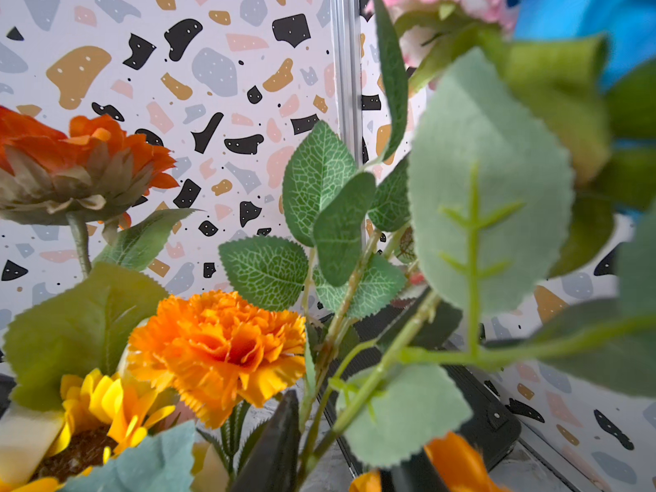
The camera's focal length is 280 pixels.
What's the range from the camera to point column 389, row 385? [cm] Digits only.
7.2
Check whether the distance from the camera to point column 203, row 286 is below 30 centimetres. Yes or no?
No
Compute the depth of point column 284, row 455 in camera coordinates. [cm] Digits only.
7.0
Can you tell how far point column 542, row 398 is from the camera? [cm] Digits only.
37.9
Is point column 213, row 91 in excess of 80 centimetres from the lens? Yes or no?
No
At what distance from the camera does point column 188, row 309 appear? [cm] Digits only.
10.9
